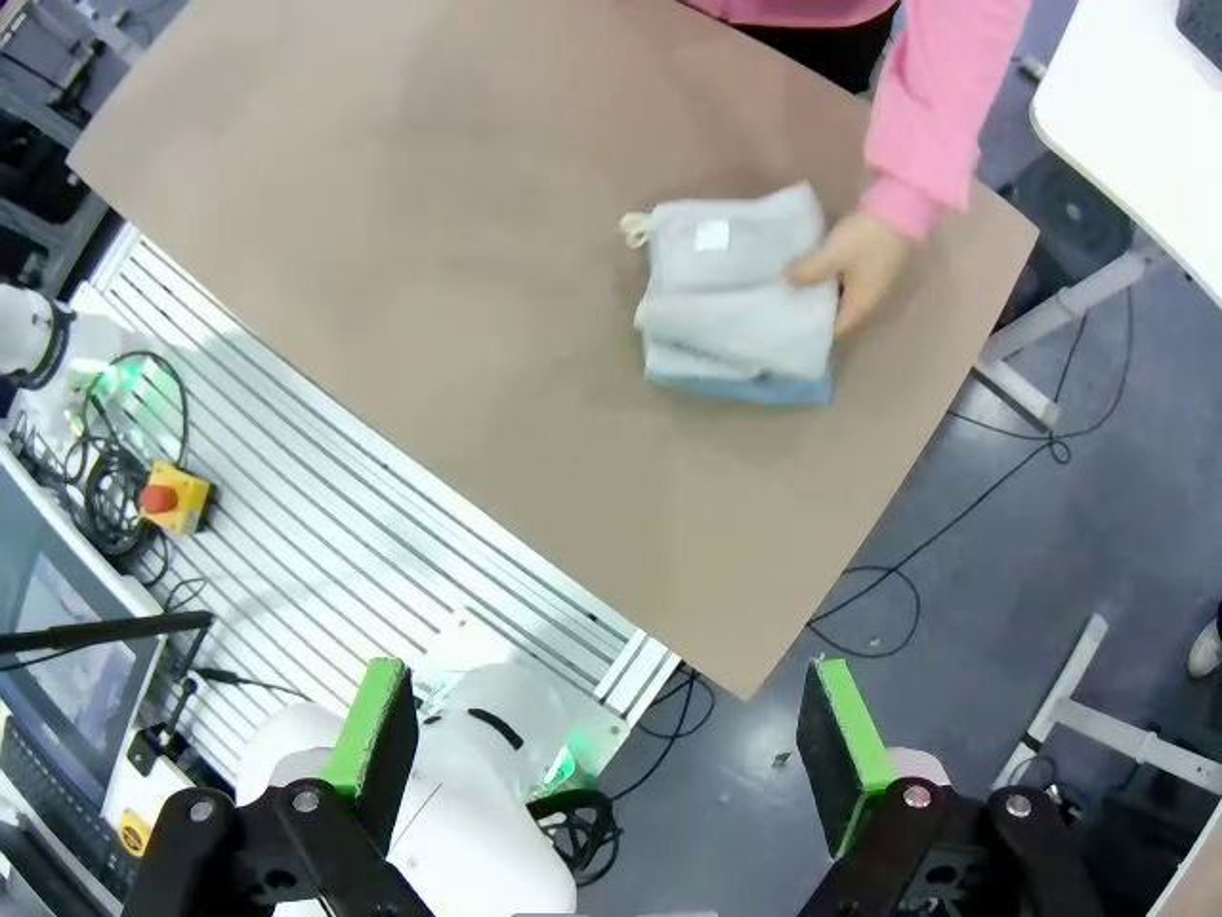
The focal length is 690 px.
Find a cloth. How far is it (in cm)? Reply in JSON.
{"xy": [728, 329], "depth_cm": 55.0}
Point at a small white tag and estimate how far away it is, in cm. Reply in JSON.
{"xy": [715, 230], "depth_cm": 57.9}
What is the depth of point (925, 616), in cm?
146.7
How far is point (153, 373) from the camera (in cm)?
82.8
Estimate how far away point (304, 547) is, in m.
0.793
